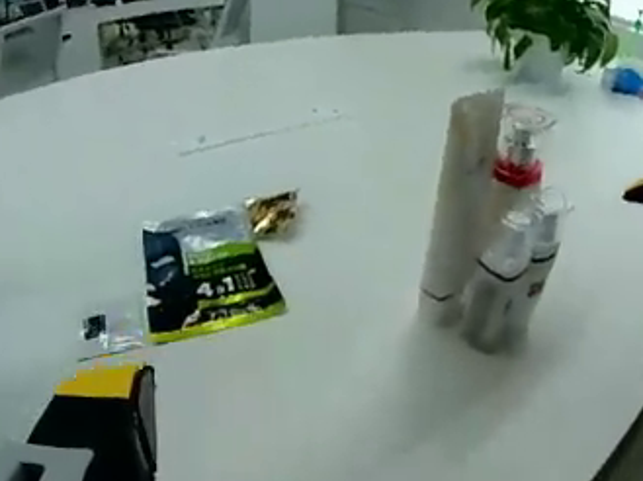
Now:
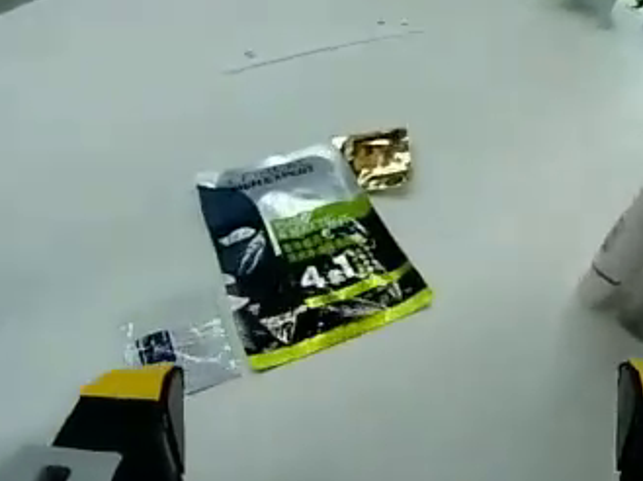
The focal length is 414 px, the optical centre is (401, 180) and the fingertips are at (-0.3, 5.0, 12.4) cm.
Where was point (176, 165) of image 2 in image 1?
[127, 216]
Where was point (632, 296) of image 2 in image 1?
[462, 309]
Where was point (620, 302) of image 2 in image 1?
[457, 314]
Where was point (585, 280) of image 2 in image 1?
[420, 298]
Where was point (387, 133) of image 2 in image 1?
[281, 196]
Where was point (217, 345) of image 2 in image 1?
[134, 328]
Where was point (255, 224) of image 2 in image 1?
[176, 255]
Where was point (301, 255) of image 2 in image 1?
[202, 275]
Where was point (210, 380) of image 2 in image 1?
[123, 348]
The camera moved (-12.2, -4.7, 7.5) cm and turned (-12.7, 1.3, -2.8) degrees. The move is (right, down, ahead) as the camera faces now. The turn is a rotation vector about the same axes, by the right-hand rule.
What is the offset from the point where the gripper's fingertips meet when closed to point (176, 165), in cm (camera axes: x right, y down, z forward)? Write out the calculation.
In image 1: (127, 216)
Lens distortion: too large to triangulate
Depth by eye ~ 30.0 cm
Right of the camera ~ -18.2 cm
Down from the camera ~ -1.3 cm
Offset = (right, down, depth) - fingertips = (-18.2, -1.3, 30.0) - (-0.3, 5.0, 12.4) = (-17.9, -6.3, 17.6) cm
Between the fingers? no
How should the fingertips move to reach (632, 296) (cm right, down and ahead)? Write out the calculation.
In image 1: (462, 309)
Lens distortion: too large to triangulate
Depth by eye ~ 24.3 cm
Right of the camera ~ 15.8 cm
Down from the camera ~ 7.9 cm
Offset = (right, down, depth) - fingertips = (15.8, 7.9, 24.3) - (-0.3, 5.0, 12.4) = (16.1, 2.9, 11.9) cm
Between the fingers? no
